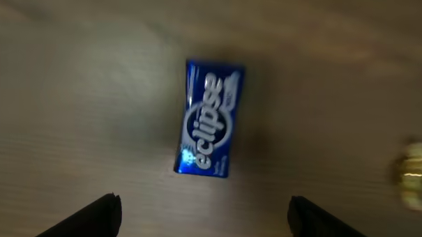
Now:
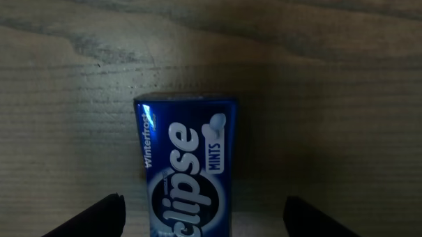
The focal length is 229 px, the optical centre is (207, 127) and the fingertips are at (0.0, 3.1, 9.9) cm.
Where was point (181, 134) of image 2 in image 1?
[212, 82]
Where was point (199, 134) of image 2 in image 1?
[222, 83]
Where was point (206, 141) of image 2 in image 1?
[226, 88]
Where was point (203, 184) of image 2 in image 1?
[220, 115]
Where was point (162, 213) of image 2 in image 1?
[192, 131]
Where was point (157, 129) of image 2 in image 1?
[199, 77]
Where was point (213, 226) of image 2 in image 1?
[221, 144]
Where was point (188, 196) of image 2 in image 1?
[210, 122]
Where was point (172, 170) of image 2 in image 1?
[203, 103]
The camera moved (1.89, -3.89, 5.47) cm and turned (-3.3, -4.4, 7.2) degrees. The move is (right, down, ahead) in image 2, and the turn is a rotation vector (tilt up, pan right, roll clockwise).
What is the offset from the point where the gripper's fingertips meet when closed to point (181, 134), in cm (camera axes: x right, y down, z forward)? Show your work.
Same point in image 1: (212, 82)
Lens distortion: small
With the camera's turn undone = (212, 82) rotated by (3.3, 4.4, -7.2) degrees = (223, 67)
Disparity in y = 67 - 134 = -67 px
Pixels from centre = 67 - 127 = -60 px
Depth = (focal length · move down - pixels from centre · move ahead) / disparity = (229 · (-3.89) - (-60) · 5.47) / (-67) = (-890.81 - (-328.2)) / (-67) = -562.61 / (-67) = 8.4 cm
Right of the camera = (x - centre x) · depth / focal length = (181 - 207) · 8.4 / 229 = -1.0 cm
Down from the camera = (y - centre y) · depth / focal length = (134 - 127) · 8.4 / 229 = 0.3 cm
From the fingertips = (right, down, depth) - fingertips = (-1.0, 0.3, 8.4) - (0.0, 3.1, 9.9) = (-1.0, -2.8, -1.5) cm
Between the fingers? no
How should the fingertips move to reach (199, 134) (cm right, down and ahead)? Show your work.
Same point in image 1: (222, 83)
Lens distortion: small
With the camera's turn undone = (222, 83) rotated by (3.3, 4.4, -7.2) degrees = (233, 66)
Disparity in y = 66 - 134 = -68 px
Pixels from centre = 66 - 127 = -61 px
Depth = (focal length · move down - pixels from centre · move ahead) / disparity = (229 · (-3.89) - (-61) · 5.47) / (-68) = (-890.81 - (-333.67)) / (-68) = -557.14 / (-68) = 8.2 cm
Right of the camera = (x - centre x) · depth / focal length = (199 - 207) · 8.2 / 229 = -0.3 cm
Down from the camera = (y - centre y) · depth / focal length = (134 - 127) · 8.2 / 229 = 0.3 cm
From the fingertips = (right, down, depth) - fingertips = (-0.3, 0.3, 8.2) - (0.0, 3.1, 9.9) = (-0.3, -2.8, -1.7) cm
Between the fingers? no
